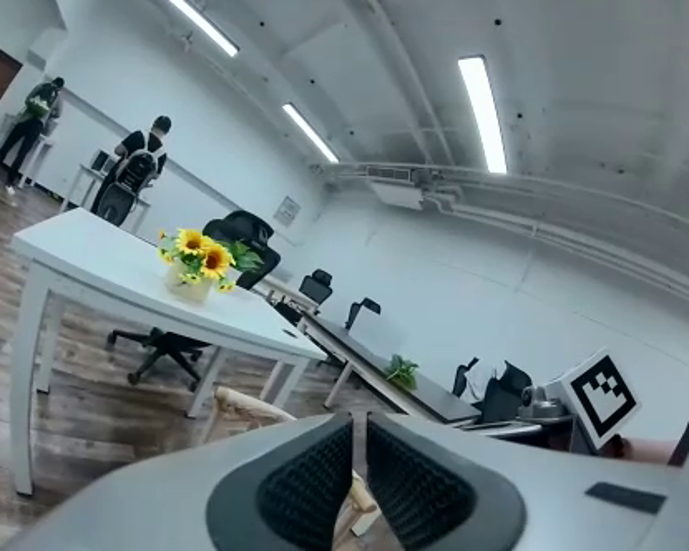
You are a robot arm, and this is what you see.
> Tell me the distance from the camera to pixel (x=258, y=143). Measure in meters. Just the number.
4.18
> How far away does pixel (x=415, y=60) sit from the point where this was shot? Measure in meters. Just the number.
2.24
> How far away does pixel (x=535, y=299) sit from the point where this was shot? Measure in meters. Just the number.
2.54
> Judge whether pixel (x=527, y=365) lies more than 5 m away from the camera. Return a boolean.
false
